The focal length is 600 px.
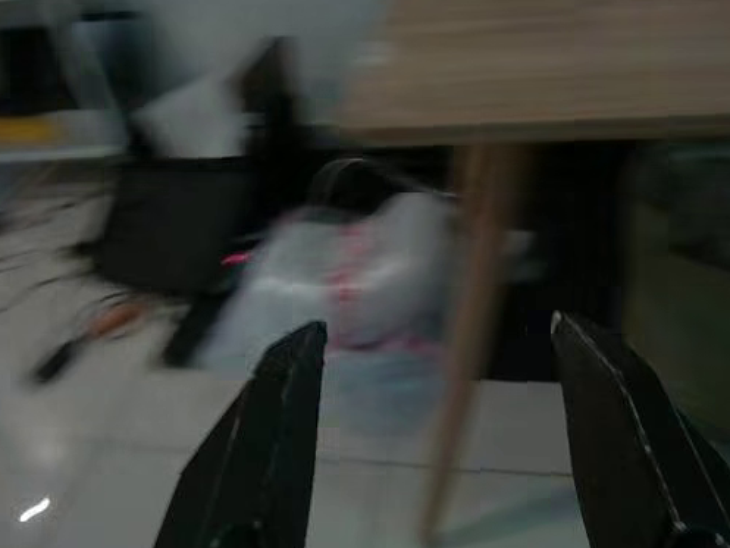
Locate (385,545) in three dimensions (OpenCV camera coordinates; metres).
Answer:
(0.030, 0.380, 0.853)

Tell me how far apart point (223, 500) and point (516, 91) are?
41.4 cm

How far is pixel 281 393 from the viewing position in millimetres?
85

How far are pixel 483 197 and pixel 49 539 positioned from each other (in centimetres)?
86.7

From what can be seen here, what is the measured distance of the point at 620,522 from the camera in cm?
7.7

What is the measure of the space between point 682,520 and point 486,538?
2.818 feet

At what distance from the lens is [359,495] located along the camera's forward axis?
918mm

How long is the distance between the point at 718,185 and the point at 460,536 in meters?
0.600

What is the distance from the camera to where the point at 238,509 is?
0.070m

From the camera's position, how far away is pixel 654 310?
0.883 metres

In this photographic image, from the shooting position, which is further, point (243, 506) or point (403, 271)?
point (403, 271)

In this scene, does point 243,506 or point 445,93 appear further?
point 445,93

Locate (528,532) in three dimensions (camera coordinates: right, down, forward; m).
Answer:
(0.229, 0.360, 0.839)

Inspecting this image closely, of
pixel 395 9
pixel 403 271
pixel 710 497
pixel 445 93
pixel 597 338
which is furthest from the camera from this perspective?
pixel 403 271

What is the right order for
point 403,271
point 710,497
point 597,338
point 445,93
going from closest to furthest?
point 710,497 → point 597,338 → point 445,93 → point 403,271

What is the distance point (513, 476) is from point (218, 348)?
543 millimetres

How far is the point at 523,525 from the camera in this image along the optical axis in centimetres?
85.0

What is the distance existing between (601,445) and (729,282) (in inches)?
33.37

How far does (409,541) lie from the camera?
855mm

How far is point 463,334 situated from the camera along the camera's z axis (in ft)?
2.160

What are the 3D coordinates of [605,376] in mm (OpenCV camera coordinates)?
(35, 15, 86)

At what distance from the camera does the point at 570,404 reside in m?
0.098

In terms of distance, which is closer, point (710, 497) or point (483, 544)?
point (710, 497)
